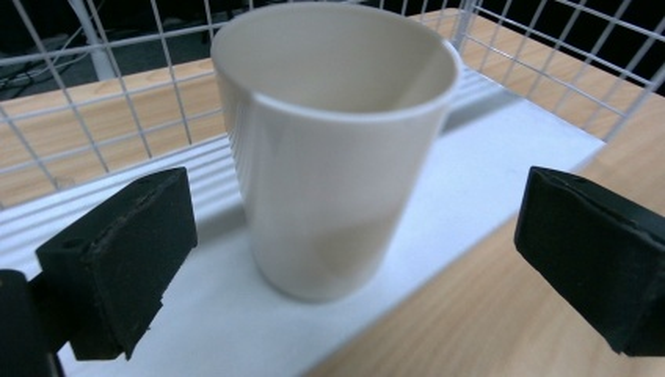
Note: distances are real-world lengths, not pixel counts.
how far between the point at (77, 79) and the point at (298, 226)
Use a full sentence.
The point at (298, 226) lies at a distance from the point at (77, 79) of about 193.6 centimetres.

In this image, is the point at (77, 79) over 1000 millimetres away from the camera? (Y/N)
Y

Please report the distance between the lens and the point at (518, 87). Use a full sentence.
The z-distance from the camera to the point at (518, 87) is 32.8 centimetres.

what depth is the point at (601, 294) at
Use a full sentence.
From the viewpoint of this photo, the point at (601, 294) is 6.5 centimetres away.

